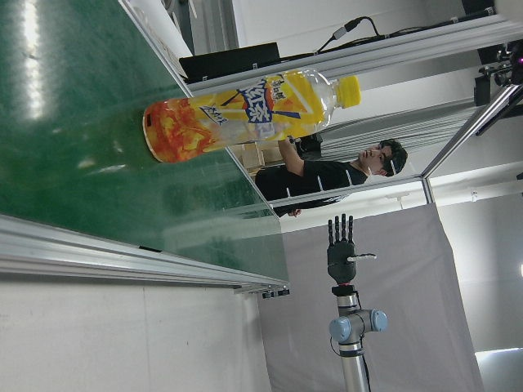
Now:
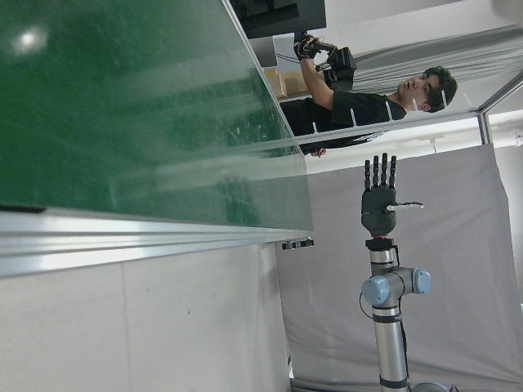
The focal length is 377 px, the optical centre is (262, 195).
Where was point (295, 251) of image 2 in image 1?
[274, 300]
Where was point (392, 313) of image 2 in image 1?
[355, 348]
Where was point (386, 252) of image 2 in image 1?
[350, 297]
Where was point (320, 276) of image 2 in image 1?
[298, 323]
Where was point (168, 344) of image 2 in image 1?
[173, 365]
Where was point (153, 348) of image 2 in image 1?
[163, 365]
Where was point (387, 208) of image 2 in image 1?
[348, 259]
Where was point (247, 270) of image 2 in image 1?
[232, 316]
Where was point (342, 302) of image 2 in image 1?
[318, 347]
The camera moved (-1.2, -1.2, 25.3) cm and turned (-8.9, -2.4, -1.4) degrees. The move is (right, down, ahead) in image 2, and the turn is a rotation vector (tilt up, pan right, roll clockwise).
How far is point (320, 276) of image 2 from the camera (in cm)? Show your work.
In image 1: (298, 323)
Lens distortion: small
Corrected for the turn = (298, 323) rotated by (8.9, 2.4, 1.4) degrees = (310, 262)
Disparity in y = 262 - 276 = -14 px
Pixels from centre = 262 - 195 = 67 px
Depth = (focal length * move down - pixels from centre * move ahead) / disparity = (377 * (-1.2) - 67 * 25.3) / (-14) = (-452.4 - 1695.1) / (-14) = -2147.5 / (-14) = 153.4 cm
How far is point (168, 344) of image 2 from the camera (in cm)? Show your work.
In image 1: (173, 365)
Lens distortion: small
Corrected for the turn = (173, 365) rotated by (8.9, 2.4, 1.4) degrees = (191, 296)
Disparity in y = 296 - 344 = -48 px
Pixels from centre = 296 - 195 = 101 px
Depth = (focal length * move down - pixels from centre * move ahead) / disparity = (377 * (-1.2) - 101 * 25.3) / (-48) = (-452.4 - 2555.3) / (-48) = -3007.7 / (-48) = 62.7 cm
